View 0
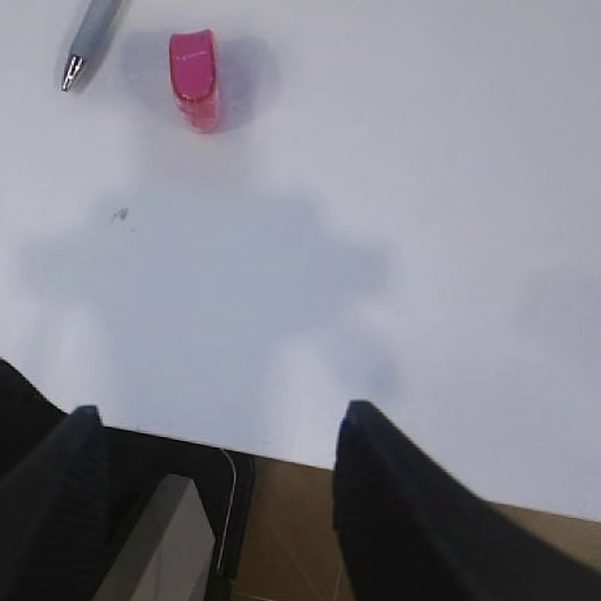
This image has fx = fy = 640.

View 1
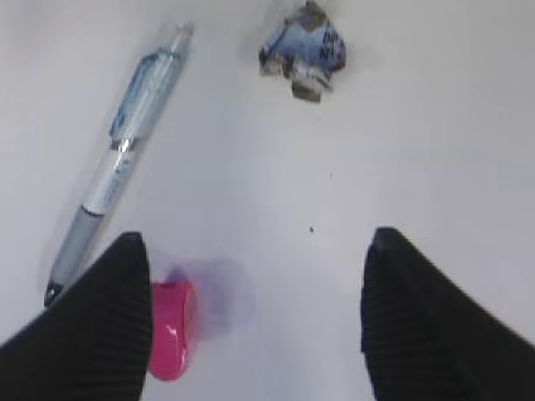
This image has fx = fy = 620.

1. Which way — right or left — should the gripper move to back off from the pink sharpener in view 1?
right
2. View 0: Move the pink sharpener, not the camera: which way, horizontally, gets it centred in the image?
right
